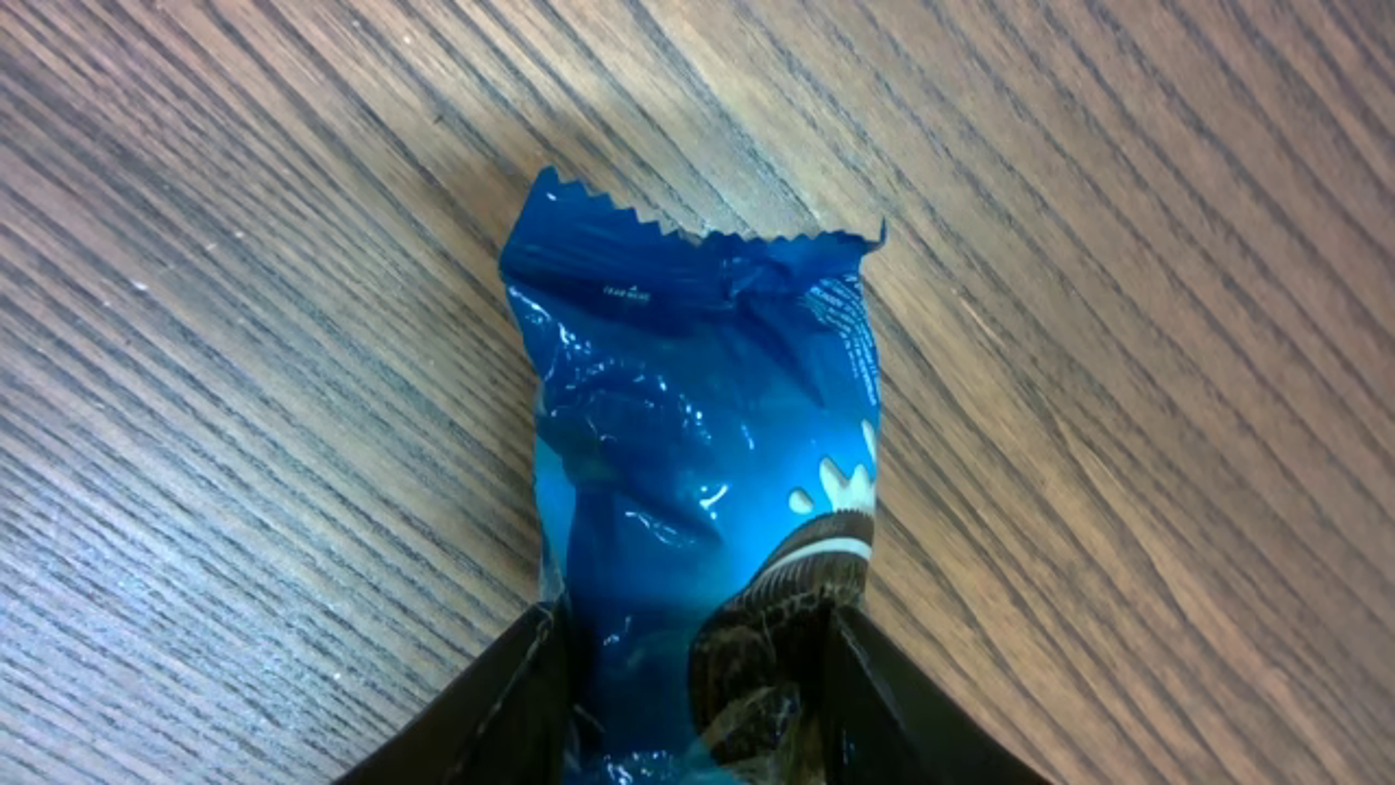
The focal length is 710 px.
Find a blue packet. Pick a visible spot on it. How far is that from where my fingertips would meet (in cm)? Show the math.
Where the fingertips would meet: at (689, 649), depth ≈ 9.5 cm
Blue packet: at (700, 345), depth ≈ 9.0 cm
Ahead = object depth − fingertip depth = 9.0 − 9.5 = -0.5 cm
Right of the fingertips ≈ 0.1 cm
Down from the fingertips ≈ -4.0 cm
Distance = √(ahead² + right² + down²) = √((-0.5)² + 0.1² + (-4.0)²) = 4.0 cm
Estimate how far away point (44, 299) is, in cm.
9.8
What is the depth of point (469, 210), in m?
0.11
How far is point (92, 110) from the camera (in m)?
0.10
